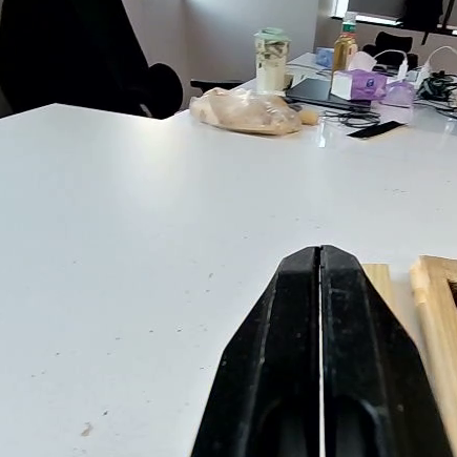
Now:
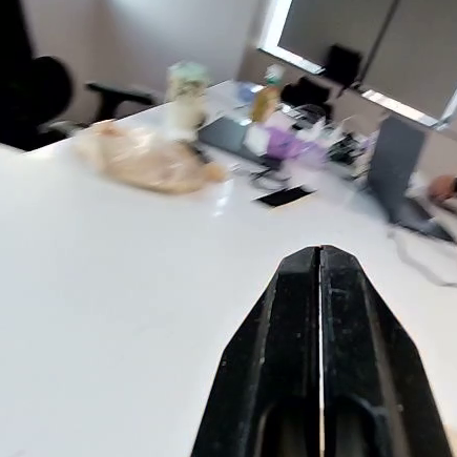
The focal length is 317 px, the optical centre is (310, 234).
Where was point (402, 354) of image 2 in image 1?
on the gripper
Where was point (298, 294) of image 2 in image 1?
on the gripper
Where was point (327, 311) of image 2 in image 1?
on the gripper
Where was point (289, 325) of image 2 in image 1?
on the gripper
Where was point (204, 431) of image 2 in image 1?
on the gripper
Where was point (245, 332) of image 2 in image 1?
on the gripper
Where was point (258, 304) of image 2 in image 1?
on the gripper
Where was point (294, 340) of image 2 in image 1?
on the gripper
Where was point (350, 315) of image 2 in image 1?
on the gripper
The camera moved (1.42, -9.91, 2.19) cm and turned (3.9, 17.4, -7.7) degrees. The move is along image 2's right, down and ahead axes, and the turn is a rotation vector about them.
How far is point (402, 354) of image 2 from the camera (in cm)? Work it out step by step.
In image 1: it moves with the camera, so can't triangulate
Estimated depth ≈ 5.8 cm
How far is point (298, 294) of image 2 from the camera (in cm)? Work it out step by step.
In image 1: it moves with the camera, so can't triangulate
Estimated depth ≈ 6.9 cm
